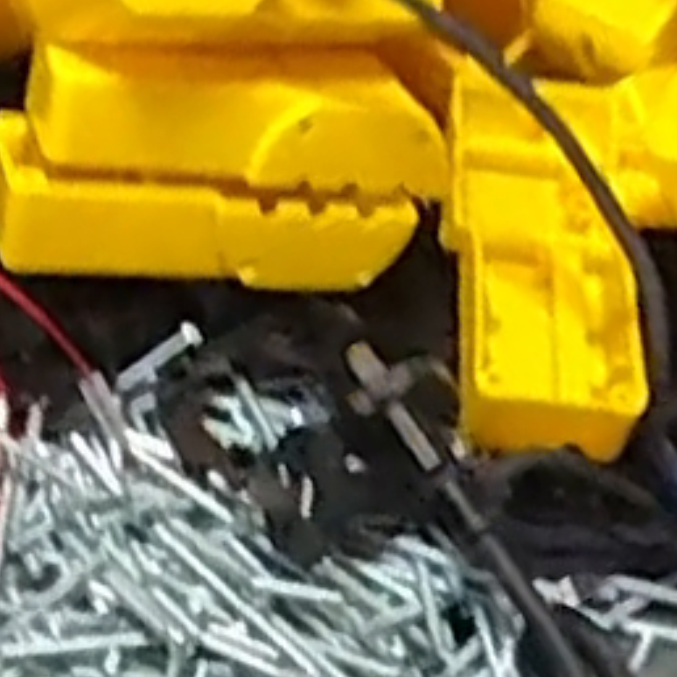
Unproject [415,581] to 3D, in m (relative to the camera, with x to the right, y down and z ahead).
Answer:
(0.020, 0.063, 0.418)

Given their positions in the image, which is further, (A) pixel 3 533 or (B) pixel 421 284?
(B) pixel 421 284

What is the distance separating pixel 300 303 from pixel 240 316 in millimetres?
19

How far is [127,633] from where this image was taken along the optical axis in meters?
0.401

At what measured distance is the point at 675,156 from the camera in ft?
1.300

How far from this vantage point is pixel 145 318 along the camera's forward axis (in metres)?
0.452

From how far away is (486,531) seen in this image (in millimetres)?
398

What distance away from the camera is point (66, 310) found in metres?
0.444

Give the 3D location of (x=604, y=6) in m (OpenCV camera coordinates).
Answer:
(0.079, -0.100, 0.488)

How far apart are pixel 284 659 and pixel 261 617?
13mm

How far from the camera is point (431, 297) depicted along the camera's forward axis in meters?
0.467

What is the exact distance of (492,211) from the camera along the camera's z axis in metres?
0.467

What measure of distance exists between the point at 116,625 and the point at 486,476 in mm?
101

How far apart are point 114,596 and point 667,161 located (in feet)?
0.573

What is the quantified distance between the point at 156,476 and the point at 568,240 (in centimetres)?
13.3

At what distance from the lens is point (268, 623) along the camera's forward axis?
0.406m

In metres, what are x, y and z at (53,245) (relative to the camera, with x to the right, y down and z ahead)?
(-0.076, -0.025, 0.424)

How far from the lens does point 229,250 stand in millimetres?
437

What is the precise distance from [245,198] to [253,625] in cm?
11.9
